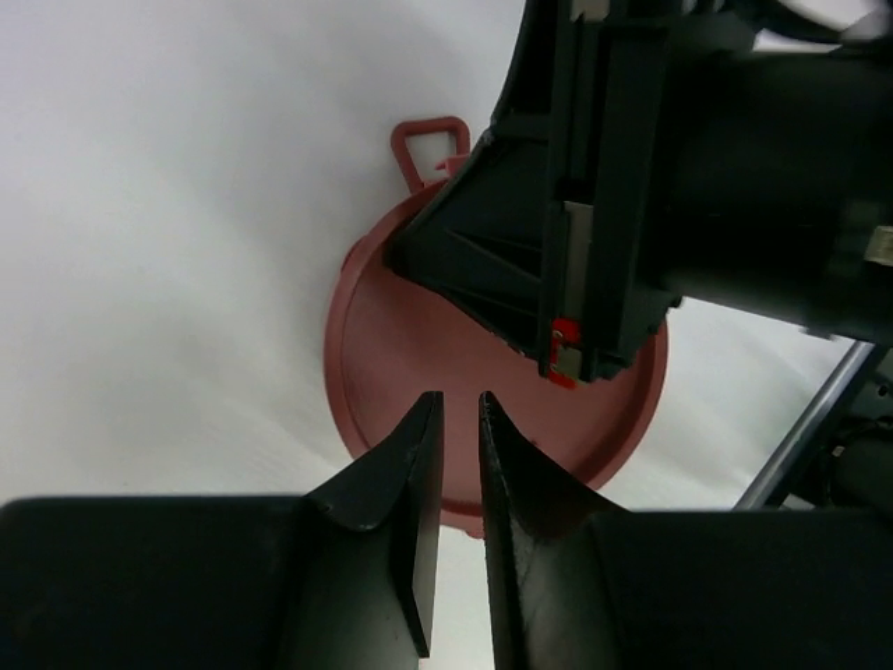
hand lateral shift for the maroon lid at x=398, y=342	left: 1 inch
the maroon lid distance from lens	8 inches
